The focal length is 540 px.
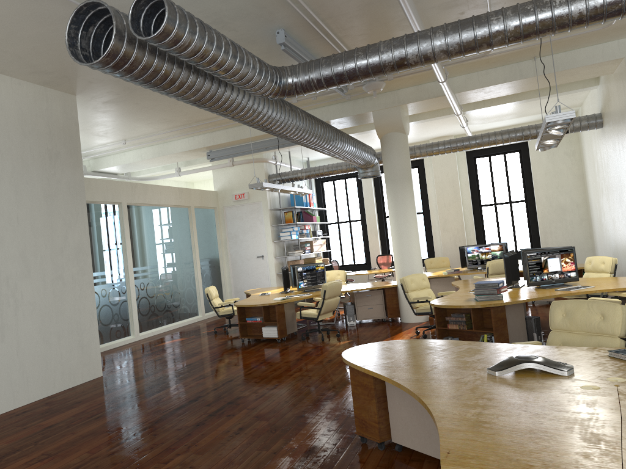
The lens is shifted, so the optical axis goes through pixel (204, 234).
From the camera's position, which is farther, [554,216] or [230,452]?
[554,216]

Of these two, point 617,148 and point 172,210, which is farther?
point 172,210

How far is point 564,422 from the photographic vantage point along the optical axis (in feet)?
8.67

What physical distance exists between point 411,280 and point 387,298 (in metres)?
1.72

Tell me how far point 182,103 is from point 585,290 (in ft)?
22.0

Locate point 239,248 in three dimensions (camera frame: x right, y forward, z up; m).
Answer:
(1.01, 15.51, -0.39)

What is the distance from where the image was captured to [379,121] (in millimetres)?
10472

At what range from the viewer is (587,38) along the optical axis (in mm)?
8349

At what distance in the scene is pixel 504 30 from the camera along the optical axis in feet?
16.1

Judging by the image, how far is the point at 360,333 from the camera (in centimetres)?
989

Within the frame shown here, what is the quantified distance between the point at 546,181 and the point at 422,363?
13.6 meters

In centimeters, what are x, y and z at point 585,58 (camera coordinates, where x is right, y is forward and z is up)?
(617, 879, 286)

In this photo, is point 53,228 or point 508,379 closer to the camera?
point 508,379

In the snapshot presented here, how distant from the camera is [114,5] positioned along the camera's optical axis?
5723 millimetres

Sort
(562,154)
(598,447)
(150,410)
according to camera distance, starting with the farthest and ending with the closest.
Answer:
(562,154) → (150,410) → (598,447)

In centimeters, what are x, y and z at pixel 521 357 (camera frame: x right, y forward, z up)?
(211, 362, -82)

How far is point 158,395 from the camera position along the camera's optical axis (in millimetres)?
6897

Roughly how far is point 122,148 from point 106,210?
6.70 ft

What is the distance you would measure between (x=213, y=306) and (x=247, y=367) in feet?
11.5

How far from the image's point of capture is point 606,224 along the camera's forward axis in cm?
1195

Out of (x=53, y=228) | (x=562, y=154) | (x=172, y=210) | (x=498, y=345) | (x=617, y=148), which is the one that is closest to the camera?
(x=498, y=345)

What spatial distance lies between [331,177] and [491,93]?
26.7ft

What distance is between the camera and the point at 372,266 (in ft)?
56.7
